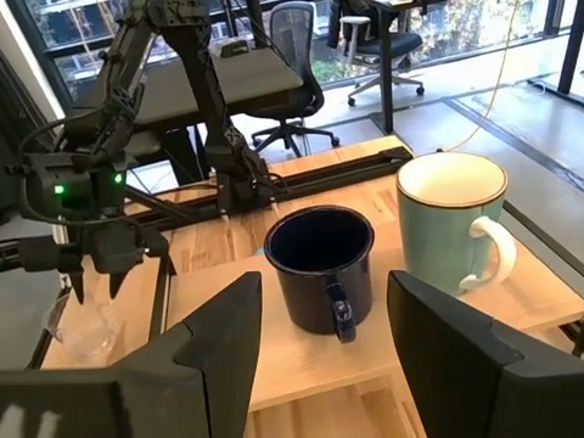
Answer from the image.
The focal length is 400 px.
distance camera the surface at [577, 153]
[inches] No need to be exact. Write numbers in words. ninety-nine inches
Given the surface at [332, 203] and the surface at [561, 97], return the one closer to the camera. the surface at [332, 203]
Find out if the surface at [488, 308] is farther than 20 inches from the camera no
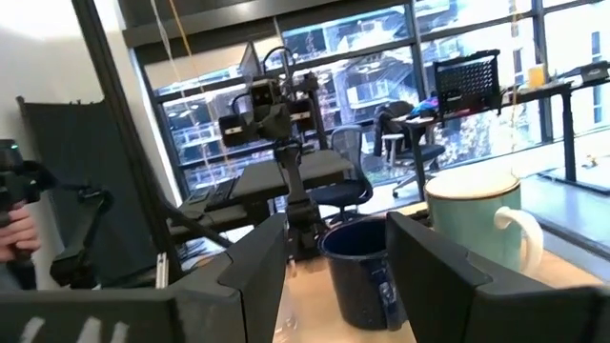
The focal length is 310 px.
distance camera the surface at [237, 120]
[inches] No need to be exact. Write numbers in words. twenty-three inches
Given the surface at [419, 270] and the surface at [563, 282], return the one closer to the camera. the surface at [419, 270]
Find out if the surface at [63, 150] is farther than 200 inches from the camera no
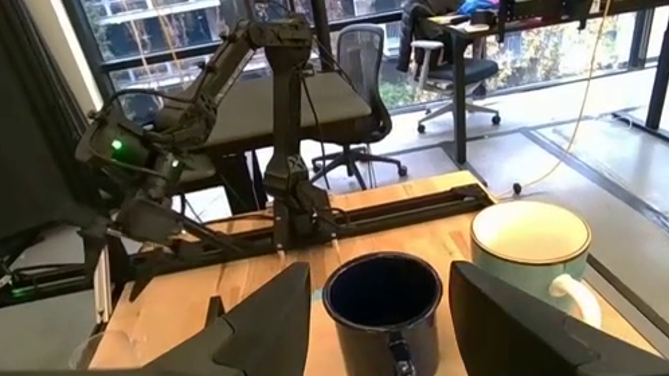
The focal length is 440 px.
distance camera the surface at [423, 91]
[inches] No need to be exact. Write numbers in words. one hundred fifty inches
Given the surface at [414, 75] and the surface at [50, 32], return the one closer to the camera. the surface at [50, 32]
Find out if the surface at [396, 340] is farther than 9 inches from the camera yes
